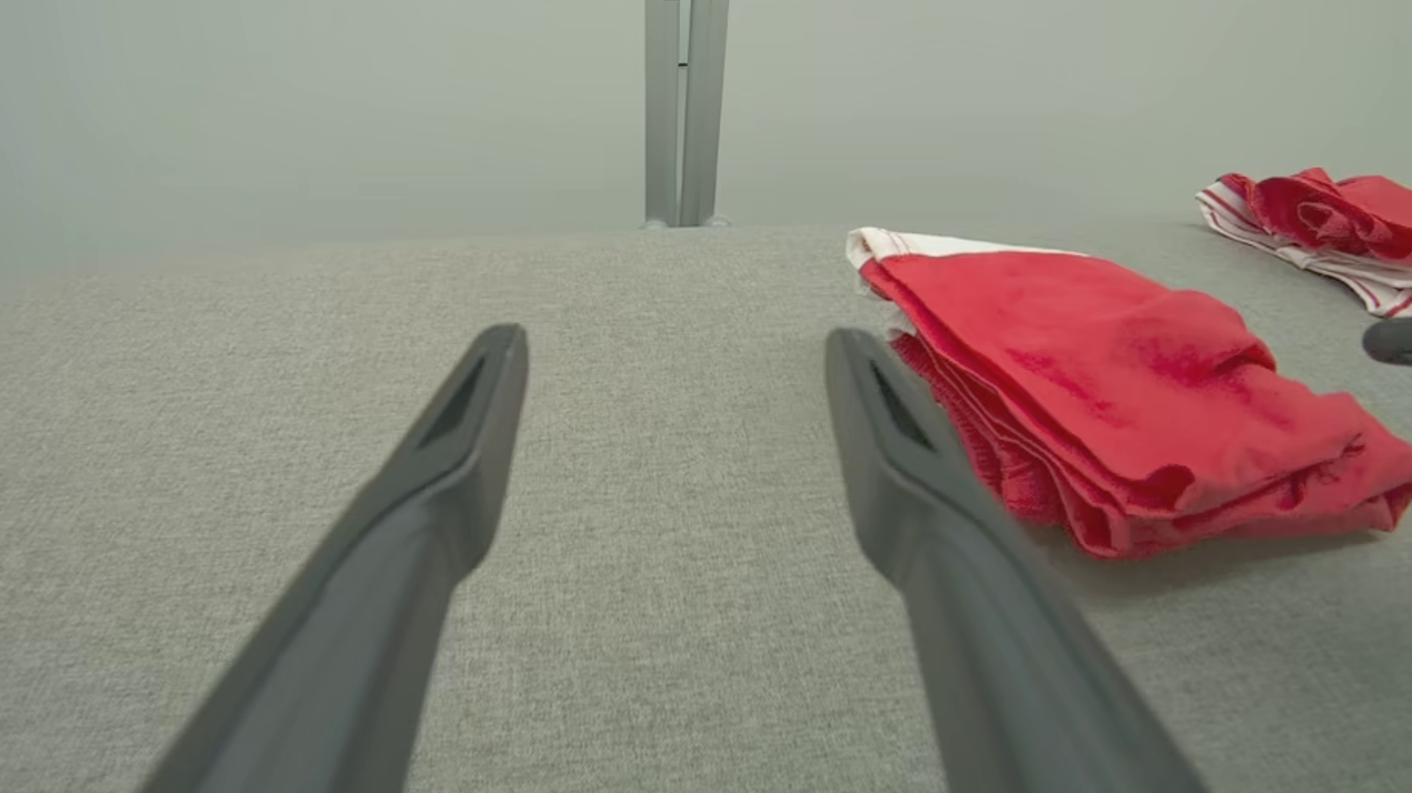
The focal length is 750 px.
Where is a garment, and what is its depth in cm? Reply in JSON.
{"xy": [1142, 437], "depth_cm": 22.8}
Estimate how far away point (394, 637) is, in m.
0.064
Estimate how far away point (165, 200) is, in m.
0.744
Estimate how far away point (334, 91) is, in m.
0.714
